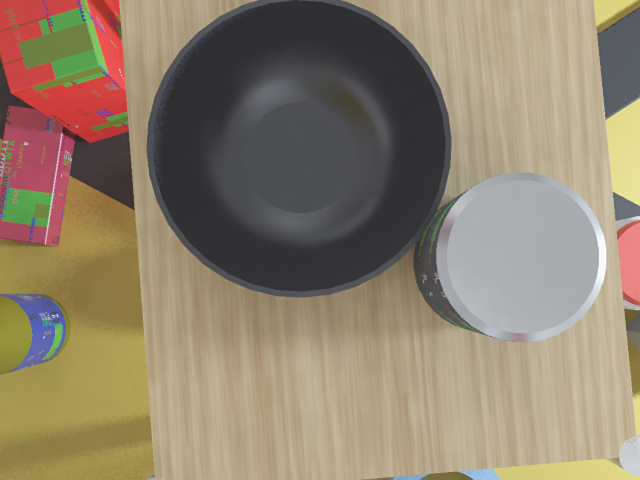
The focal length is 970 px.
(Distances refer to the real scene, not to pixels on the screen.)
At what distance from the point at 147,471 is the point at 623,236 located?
449mm

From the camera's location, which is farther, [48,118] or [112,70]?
[48,118]

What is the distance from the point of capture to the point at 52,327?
80.3 cm

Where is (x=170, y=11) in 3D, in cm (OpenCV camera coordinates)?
(-8.2, -12.6, 53.6)

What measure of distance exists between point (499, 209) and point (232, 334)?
176mm

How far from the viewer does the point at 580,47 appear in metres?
0.535

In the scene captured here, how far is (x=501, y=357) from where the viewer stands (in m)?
0.527

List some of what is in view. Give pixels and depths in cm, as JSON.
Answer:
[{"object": "bowl", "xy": [299, 146], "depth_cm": 52.8}, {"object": "can", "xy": [512, 258], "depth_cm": 42.0}]

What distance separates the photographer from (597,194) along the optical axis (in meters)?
0.531

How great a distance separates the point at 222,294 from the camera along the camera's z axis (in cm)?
52.8

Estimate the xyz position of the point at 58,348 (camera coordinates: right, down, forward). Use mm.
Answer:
(-224, 93, 837)

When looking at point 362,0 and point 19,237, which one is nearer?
point 362,0

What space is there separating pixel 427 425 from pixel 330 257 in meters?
0.106

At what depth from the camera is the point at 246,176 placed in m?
0.527

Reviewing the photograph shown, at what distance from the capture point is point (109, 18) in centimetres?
76.5

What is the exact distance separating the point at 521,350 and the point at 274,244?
0.477ft

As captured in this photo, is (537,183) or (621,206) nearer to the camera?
(537,183)

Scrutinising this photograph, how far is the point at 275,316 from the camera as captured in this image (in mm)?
528
